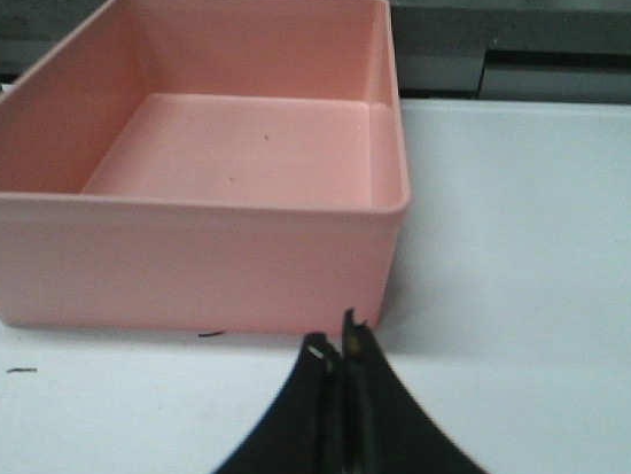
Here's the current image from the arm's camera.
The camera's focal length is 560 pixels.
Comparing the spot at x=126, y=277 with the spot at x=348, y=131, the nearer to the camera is the spot at x=126, y=277.
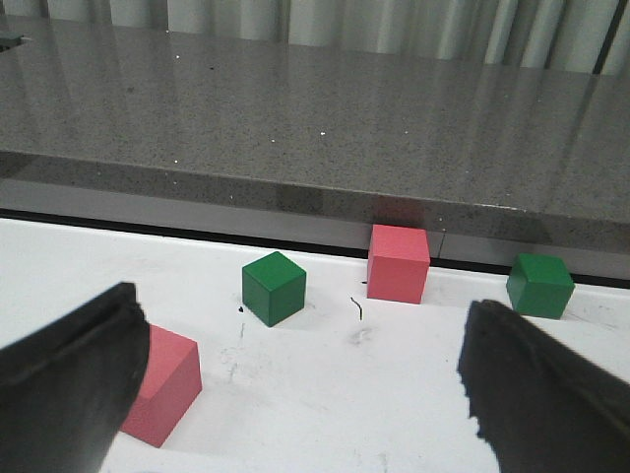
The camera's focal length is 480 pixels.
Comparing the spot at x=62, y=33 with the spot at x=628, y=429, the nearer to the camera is the spot at x=628, y=429.
